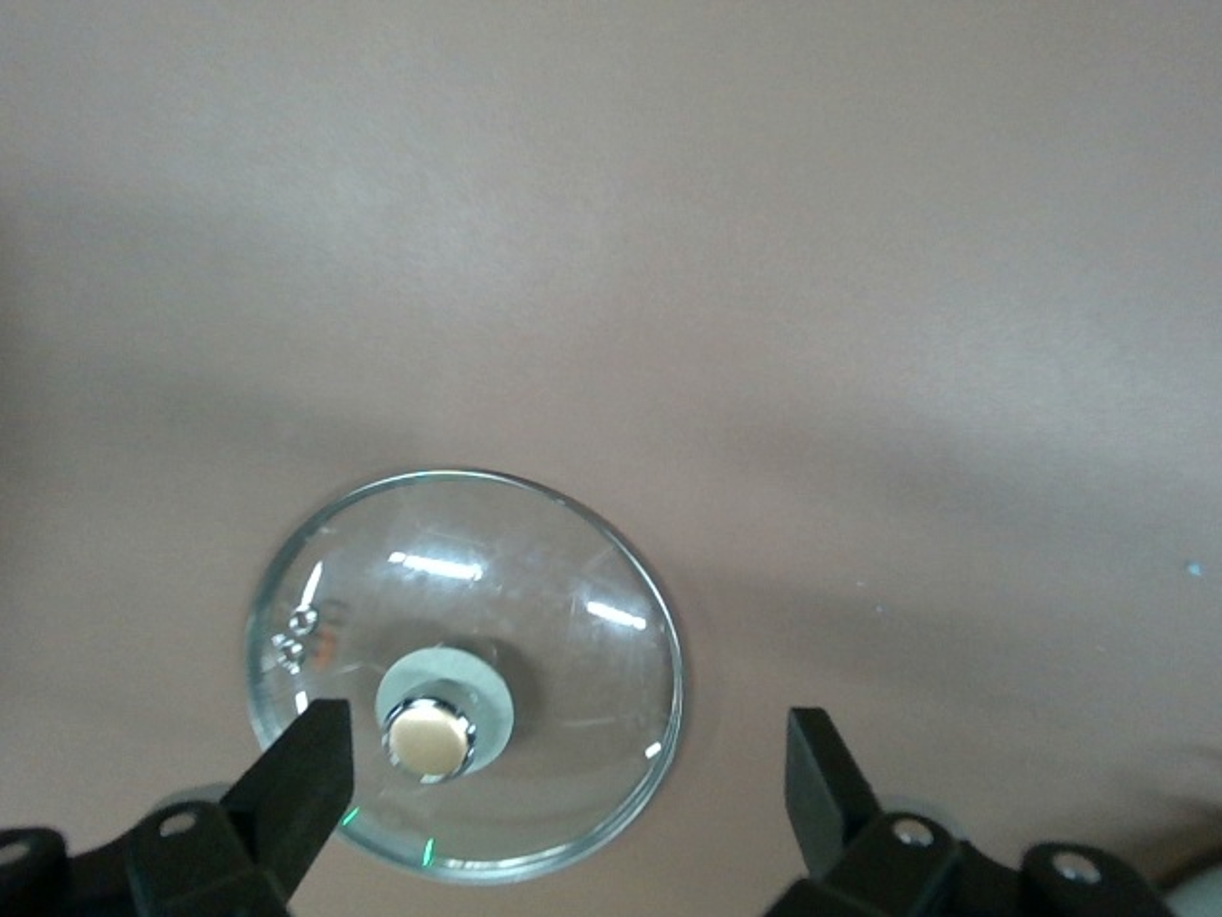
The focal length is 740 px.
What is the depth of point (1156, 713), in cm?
39.3
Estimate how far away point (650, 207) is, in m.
0.357
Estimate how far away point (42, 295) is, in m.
0.378
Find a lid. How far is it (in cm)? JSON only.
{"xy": [493, 631], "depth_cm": 40.0}
